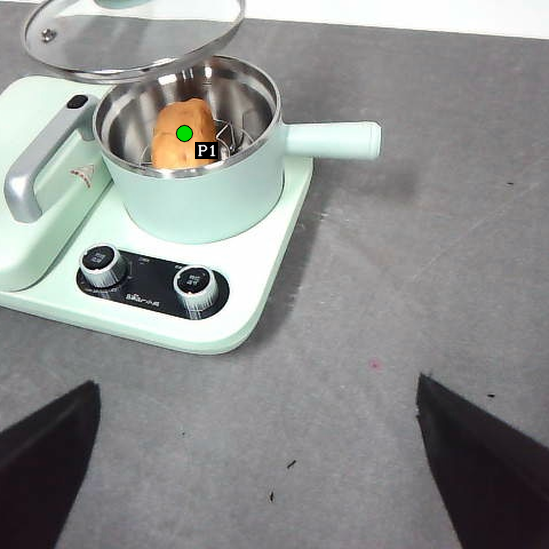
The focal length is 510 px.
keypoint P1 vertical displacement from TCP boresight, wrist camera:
up by 27 millimeters
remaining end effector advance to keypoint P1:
319 millimeters
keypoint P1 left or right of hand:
left
